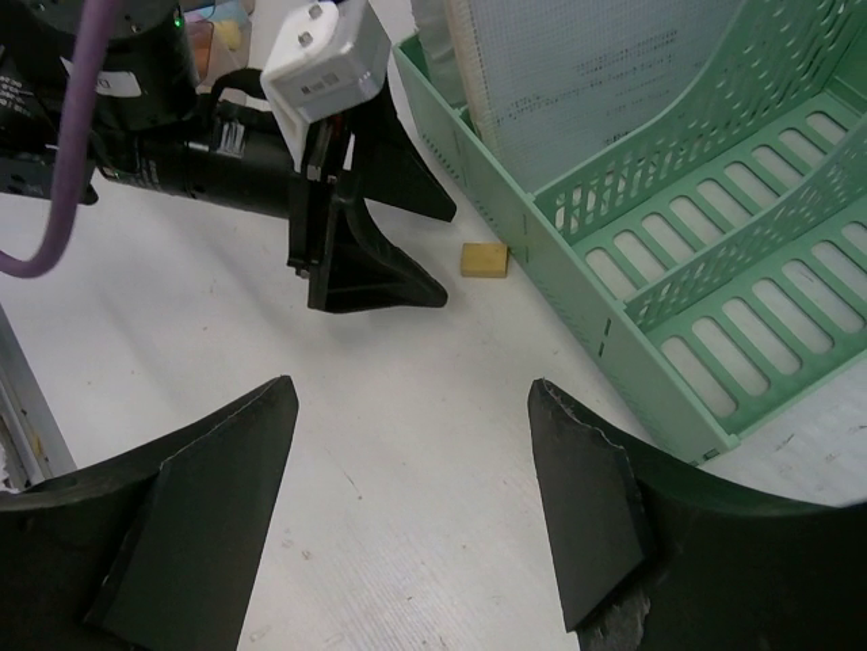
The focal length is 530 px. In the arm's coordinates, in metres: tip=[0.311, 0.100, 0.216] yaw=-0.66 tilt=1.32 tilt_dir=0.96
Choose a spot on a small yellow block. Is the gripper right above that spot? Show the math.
Small yellow block: pixel (482, 261)
Going straight down, the gripper lands at: (477, 491)
Gap right in the picture ≈ 0.009 m
Gap up in the picture ≈ 0.154 m
Picture right, in the arm's axes = (cos(yaw), sin(yaw)) = (cos(-0.66), sin(-0.66)) = (0.790, -0.613)
Picture up, in the arm's axes = (-sin(yaw), cos(yaw)) = (0.613, 0.790)
Move = gap right × picture right + gap up × picture up = 0.009 × (0.790, -0.613) + 0.154 × (0.613, 0.790) = (0.102, 0.116) m
Target = tip + move = (0.311, 0.100) + (0.102, 0.116) = (0.413, 0.216) m
Length of the move = √(0.102² + 0.116²) = 0.154 m
Lined up (within 0.02 m)? 0.154 ≥ 0.02, so no
